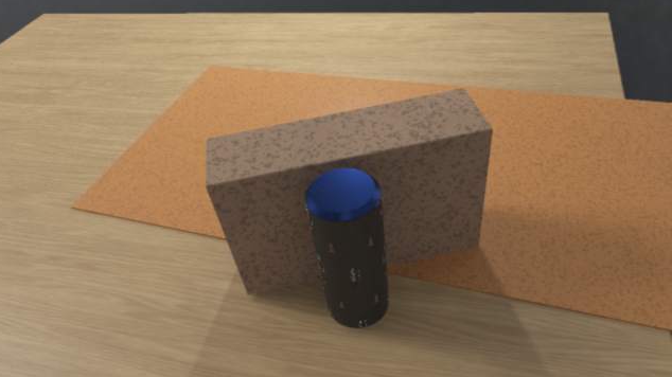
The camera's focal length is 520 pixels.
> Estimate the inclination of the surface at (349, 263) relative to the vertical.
About 0°
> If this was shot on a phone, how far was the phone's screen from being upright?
About 41°
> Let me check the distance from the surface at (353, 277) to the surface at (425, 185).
About 10 centimetres
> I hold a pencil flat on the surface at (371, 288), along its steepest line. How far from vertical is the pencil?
About 0°
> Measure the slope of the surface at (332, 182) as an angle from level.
About 0°
